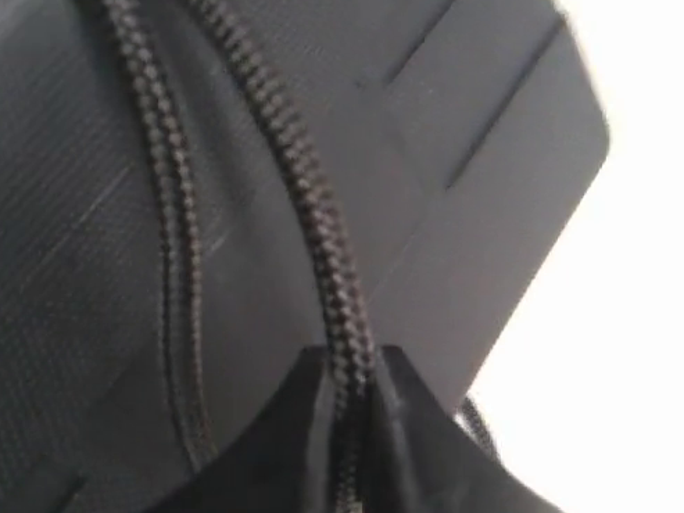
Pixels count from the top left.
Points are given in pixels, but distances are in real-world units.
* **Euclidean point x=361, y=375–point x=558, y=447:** 184 mm
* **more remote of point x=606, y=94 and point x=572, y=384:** point x=606, y=94
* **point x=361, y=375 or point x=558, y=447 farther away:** point x=558, y=447
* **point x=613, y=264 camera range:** 292 mm
